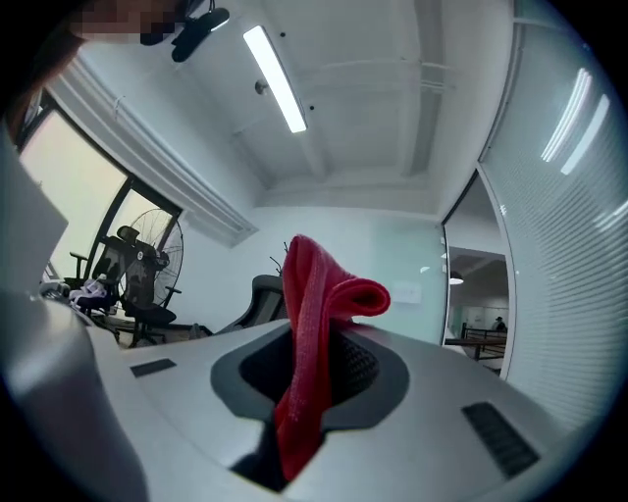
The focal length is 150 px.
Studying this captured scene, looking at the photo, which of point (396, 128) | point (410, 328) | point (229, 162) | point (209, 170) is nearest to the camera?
point (410, 328)

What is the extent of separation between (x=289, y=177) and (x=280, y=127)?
109.0cm

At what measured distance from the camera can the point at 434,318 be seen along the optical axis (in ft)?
3.854

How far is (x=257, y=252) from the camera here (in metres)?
2.294

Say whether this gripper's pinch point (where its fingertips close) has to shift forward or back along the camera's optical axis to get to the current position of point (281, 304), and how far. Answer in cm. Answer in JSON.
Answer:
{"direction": "forward", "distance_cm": 15.5}

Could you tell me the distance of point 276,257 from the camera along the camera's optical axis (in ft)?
7.001

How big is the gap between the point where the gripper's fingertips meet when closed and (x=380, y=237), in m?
1.825

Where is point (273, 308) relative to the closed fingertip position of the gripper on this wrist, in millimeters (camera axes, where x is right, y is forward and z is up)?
(-68, 151, -59)

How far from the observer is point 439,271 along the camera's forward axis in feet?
4.373

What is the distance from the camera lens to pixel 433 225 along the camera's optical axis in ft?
5.104

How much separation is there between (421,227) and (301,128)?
6.085 ft

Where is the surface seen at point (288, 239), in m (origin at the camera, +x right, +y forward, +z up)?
(-0.373, 2.184, 0.121)

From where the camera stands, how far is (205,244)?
7.369 ft

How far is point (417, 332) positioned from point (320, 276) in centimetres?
171.9

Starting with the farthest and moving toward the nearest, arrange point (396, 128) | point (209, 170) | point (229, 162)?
1. point (229, 162)
2. point (209, 170)
3. point (396, 128)

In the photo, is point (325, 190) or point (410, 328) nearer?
point (410, 328)

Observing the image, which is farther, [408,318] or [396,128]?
[396,128]

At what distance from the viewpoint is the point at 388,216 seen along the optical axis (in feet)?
5.973

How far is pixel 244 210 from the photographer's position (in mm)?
2673

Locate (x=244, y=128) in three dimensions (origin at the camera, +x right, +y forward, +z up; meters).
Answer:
(-1.173, 1.973, 2.021)

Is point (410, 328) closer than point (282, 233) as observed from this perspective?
Yes

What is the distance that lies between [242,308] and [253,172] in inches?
101.15

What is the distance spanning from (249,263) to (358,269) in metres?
1.664

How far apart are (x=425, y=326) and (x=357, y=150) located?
264.2 centimetres

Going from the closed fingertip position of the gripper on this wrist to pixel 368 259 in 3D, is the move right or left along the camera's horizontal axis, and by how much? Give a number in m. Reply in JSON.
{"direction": "right", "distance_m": 0.645}

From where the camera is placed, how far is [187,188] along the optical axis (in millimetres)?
1673

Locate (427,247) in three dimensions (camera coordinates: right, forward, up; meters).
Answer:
(1.320, 1.477, 0.002)
